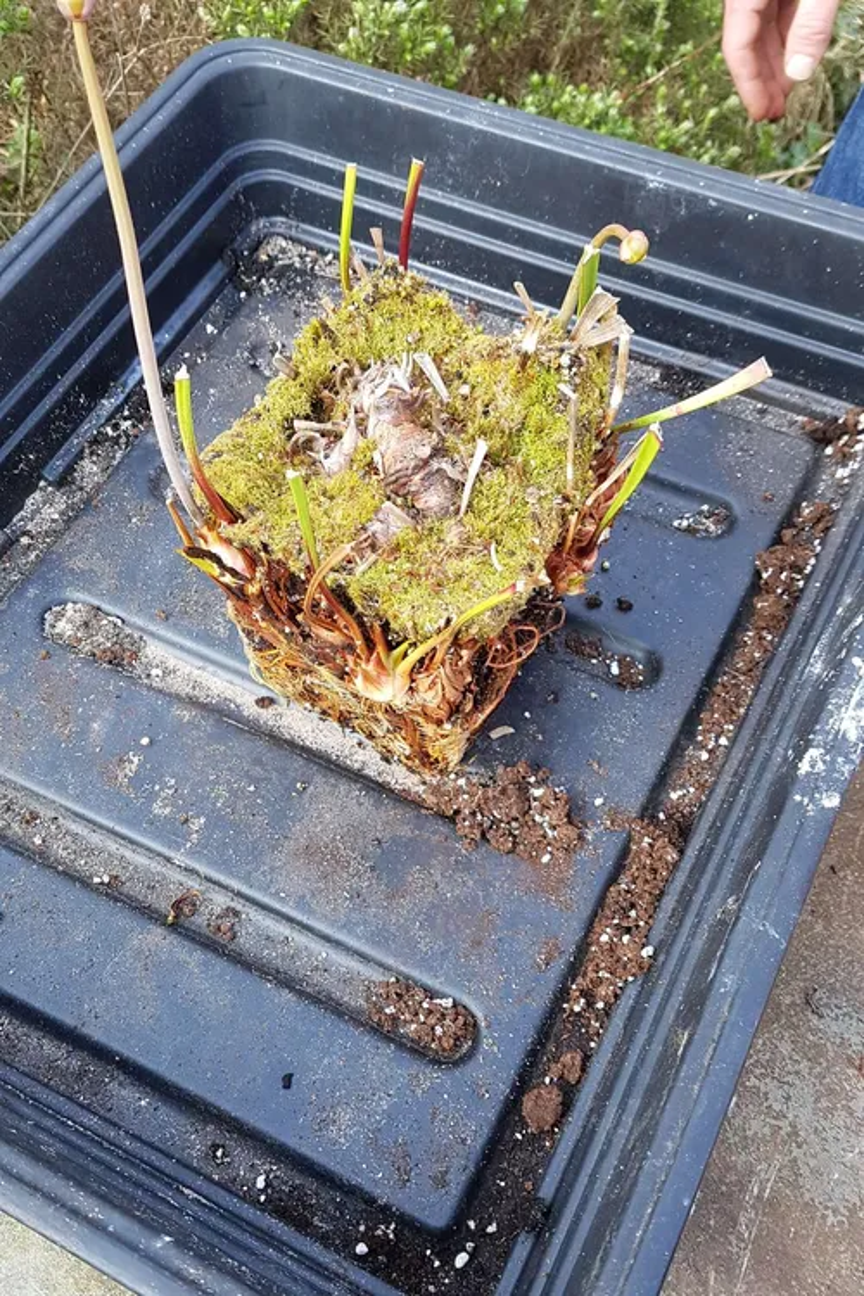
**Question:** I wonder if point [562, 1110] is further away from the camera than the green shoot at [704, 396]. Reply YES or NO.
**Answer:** YES.

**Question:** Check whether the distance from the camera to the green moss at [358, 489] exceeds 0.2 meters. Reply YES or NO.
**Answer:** YES.

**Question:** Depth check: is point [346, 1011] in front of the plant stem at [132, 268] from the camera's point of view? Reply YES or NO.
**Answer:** NO.

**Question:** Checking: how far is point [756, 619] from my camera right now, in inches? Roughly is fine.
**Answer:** 30 inches.

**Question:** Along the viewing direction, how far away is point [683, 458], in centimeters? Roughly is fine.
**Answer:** 81 centimeters.

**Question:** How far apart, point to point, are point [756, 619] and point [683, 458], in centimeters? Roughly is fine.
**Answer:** 12 centimeters.

